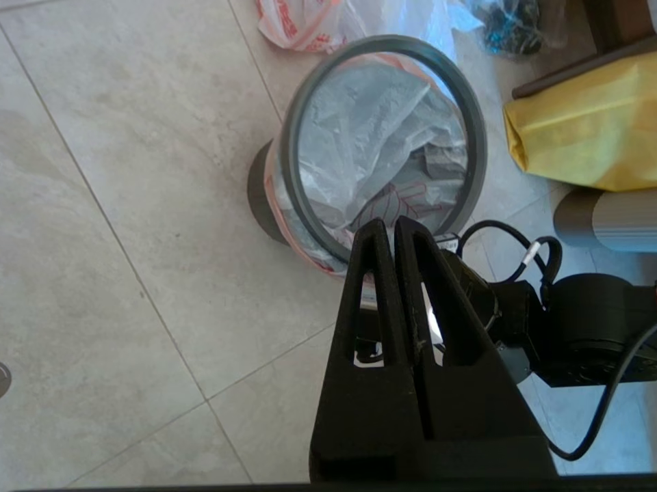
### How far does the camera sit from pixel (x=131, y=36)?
0.680 m.

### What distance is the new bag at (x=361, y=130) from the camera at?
0.511 m.

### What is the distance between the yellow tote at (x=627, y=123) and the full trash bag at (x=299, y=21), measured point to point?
0.586 m.

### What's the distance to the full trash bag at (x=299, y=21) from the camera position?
0.722 m.

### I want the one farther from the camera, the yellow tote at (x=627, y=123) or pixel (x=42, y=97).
The yellow tote at (x=627, y=123).

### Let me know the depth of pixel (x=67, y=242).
0.647 m.

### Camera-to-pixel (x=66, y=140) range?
0.649 m.

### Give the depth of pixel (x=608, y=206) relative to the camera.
0.859 m.

